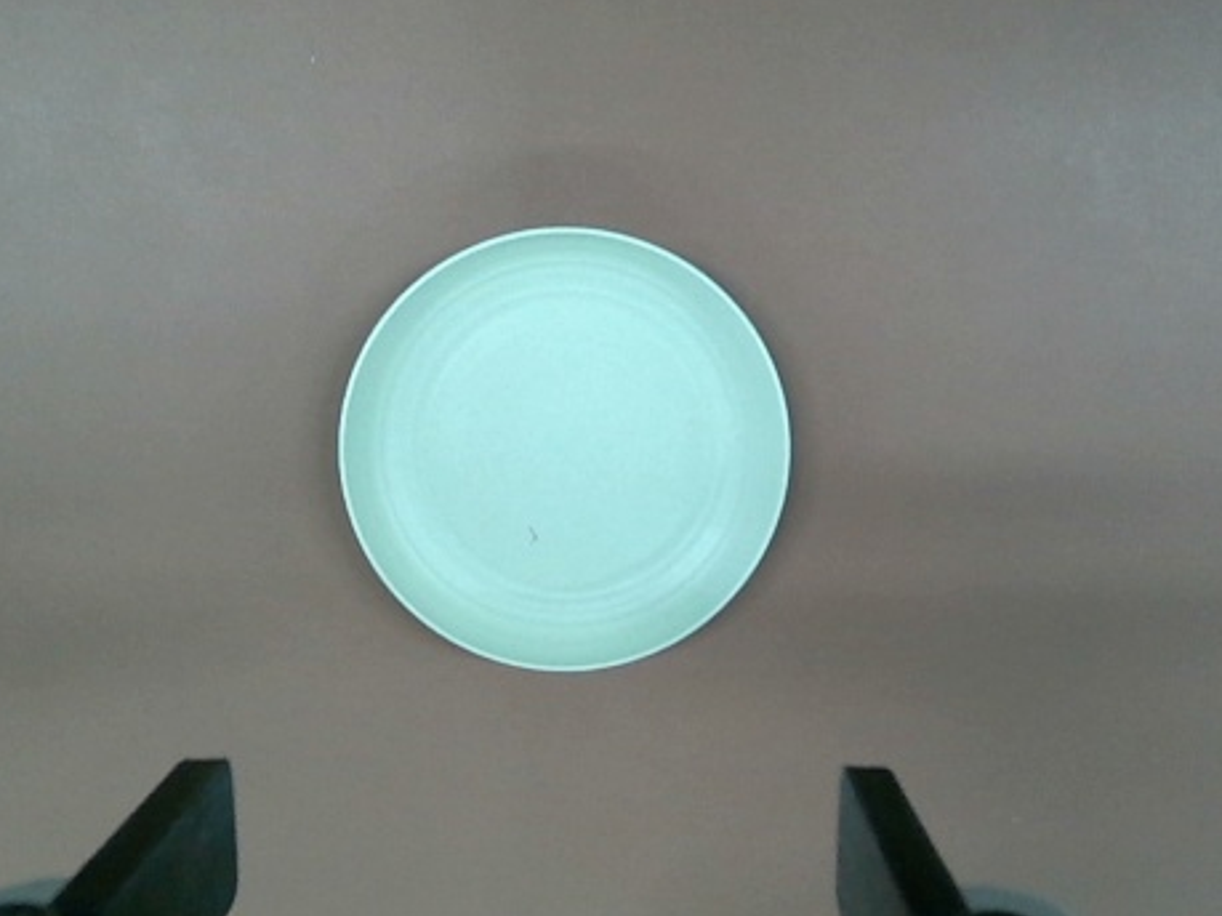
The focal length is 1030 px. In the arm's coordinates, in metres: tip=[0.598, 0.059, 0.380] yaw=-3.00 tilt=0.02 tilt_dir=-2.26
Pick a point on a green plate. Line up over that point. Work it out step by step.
Green plate: pixel (568, 424)
Where the gripper would land: (576, 455)
Gap right in the image ~ -0.005 m
Gap up in the image ~ 0.017 m
Image right, in the arm's axes = (cos(yaw), sin(yaw)) = (cos(-3.00), sin(-3.00)) = (-0.990, -0.141)
Image up, in the arm's axes = (-sin(yaw), cos(yaw)) = (0.141, -0.990)
Move = gap right * image right + gap up * image up = -0.005 * (-0.990, -0.141) + 0.017 * (0.141, -0.990) = (0.007, -0.016) m
Target = tip + move = (0.598, 0.059) + (0.007, -0.016) = (0.605, 0.043) m
Length of the move = sqrt(0.007**2 + (-0.016)**2) = 0.017 m
Lined up before the move (within 0.02 m)? 0.017 < 0.02, so yes
